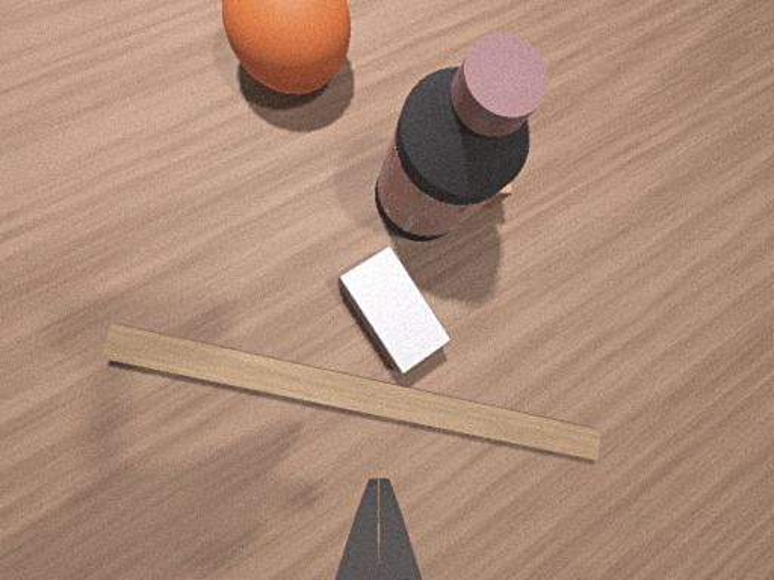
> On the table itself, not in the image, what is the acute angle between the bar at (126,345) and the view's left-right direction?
13 deg
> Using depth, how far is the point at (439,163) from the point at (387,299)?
81 mm
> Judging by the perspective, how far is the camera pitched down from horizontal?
79 deg
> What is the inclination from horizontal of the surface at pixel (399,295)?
0 deg
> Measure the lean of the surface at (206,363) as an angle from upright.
90 deg
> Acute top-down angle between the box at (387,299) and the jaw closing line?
56 deg
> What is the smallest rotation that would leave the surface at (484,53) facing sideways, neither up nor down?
90 deg
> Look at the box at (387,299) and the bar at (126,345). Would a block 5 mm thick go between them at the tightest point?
Yes
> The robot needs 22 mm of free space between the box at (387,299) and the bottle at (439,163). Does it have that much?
No
